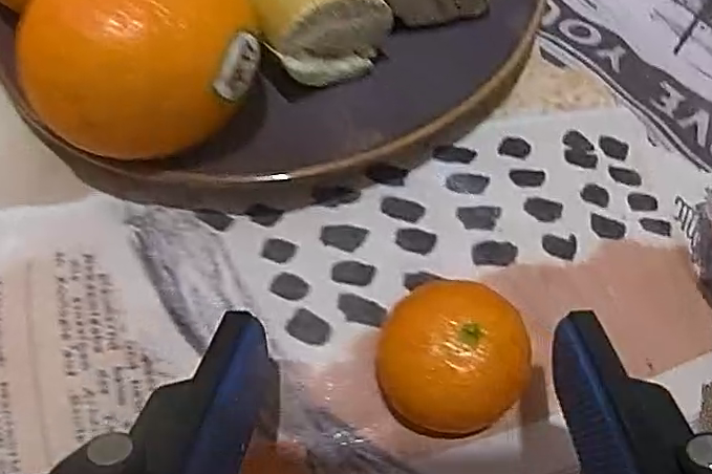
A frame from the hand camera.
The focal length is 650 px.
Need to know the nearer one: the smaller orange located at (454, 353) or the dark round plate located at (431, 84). the smaller orange
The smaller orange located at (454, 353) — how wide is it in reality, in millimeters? 33 millimeters
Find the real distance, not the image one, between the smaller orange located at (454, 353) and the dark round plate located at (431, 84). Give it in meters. 0.08 meters
